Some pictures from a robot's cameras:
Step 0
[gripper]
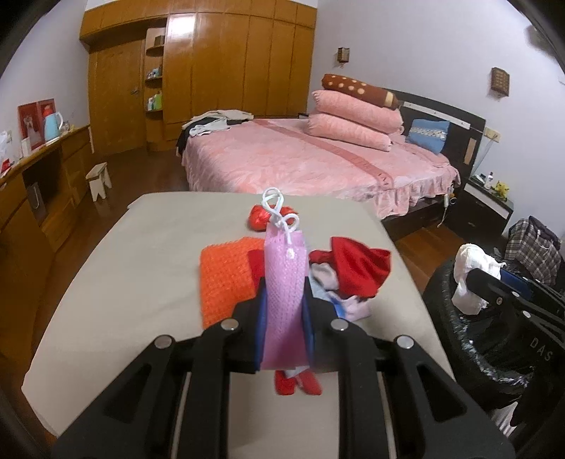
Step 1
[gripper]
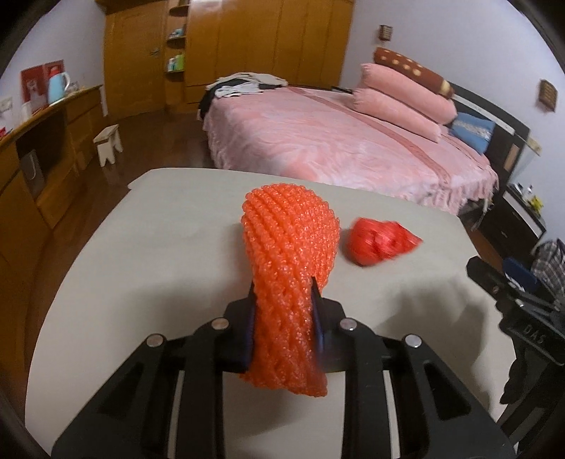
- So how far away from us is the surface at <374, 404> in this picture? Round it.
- Approx. 0.04 m.
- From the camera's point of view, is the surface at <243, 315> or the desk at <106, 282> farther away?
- The desk at <106, 282>.
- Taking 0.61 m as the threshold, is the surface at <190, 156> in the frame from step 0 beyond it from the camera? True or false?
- True.
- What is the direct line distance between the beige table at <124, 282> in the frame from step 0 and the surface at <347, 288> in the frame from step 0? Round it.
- Approx. 0.32 m.
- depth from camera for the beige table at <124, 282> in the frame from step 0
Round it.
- Approx. 0.26 m.
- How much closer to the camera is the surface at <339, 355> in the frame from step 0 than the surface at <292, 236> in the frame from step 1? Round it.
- 0.06 m.
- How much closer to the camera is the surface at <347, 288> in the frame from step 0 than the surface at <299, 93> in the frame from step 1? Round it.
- 1.14 m.
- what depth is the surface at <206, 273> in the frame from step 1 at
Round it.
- Approx. 0.19 m.
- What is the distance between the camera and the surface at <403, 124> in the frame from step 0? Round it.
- Approx. 1.88 m.
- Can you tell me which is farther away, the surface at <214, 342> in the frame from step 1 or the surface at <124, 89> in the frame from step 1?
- The surface at <124, 89> in the frame from step 1.
